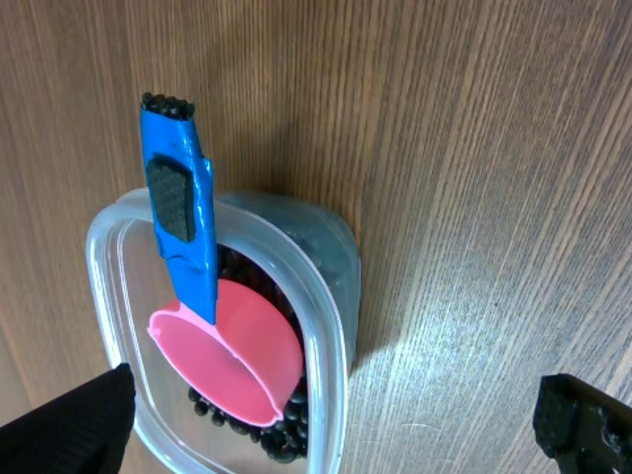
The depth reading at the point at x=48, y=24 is 24.9 cm.
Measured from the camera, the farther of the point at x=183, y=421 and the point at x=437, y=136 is the point at x=183, y=421.
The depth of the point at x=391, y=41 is 16.3 cm.
